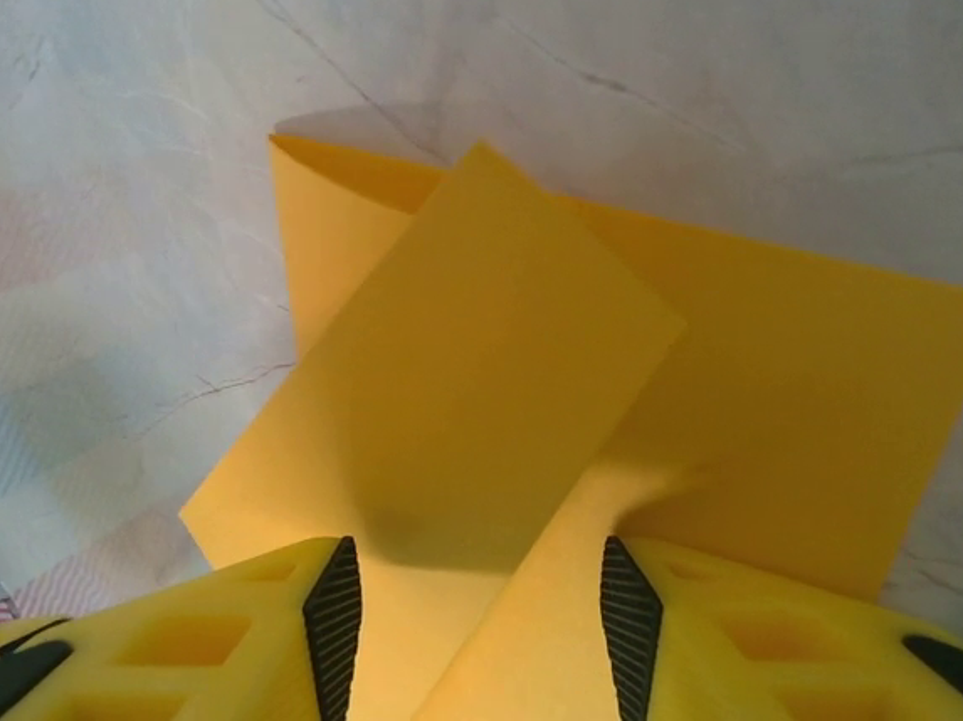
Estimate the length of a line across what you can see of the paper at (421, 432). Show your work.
Physical size ≈ 3.9 cm
Endpoints: (313, 348), (541, 526)
Size in the image = √((541 - 313)² + (526 - 348)²) = 289 px
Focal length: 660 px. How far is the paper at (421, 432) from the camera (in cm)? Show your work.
Depth = focal length × physical size / size in the image = 660 × 3.9 / 289 = 8.9 cm
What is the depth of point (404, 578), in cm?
9.8
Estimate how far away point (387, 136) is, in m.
0.09
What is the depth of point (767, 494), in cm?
7.2
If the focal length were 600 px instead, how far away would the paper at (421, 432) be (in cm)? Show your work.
Depth = focal length × physical size / size in the image = 600 × 3.9 / 289 = 8.1 cm
